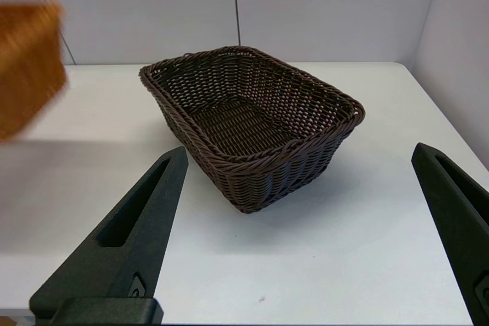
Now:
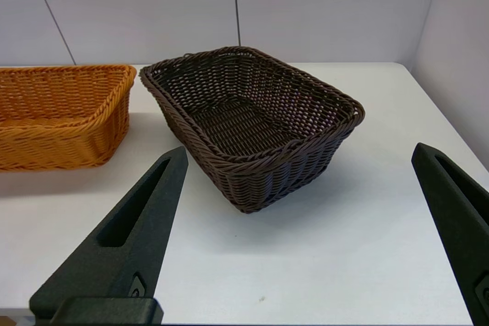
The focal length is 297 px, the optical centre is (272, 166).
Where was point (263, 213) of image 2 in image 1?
[263, 213]
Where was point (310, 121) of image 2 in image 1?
[310, 120]
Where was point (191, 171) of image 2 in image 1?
[191, 171]
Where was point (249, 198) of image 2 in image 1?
[249, 198]
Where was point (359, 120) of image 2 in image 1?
[359, 120]
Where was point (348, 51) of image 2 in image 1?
[348, 51]
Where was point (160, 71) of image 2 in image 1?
[160, 71]
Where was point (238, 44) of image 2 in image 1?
[238, 43]
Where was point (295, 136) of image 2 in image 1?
[295, 136]
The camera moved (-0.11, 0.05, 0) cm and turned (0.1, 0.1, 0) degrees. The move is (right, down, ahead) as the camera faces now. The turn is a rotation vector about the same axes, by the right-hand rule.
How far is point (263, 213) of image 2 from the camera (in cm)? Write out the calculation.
Match in image 1: (263, 213)
Lens distortion: small
Without the rotation = (263, 213) rotated by (-0.1, -0.1, 0) degrees = (262, 214)
Disparity in x = 262 − 263 = -1 px, too small to triangulate
Depth by eye ≈ 35.8 cm
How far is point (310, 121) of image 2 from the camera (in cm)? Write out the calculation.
Match in image 1: (310, 120)
Lens distortion: small
Without the rotation = (310, 120) rotated by (-0.1, -0.1, 0) degrees = (309, 121)
Disparity in x = 309 − 310 = -1 px, too small to triangulate
Depth by eye ≈ 41.6 cm
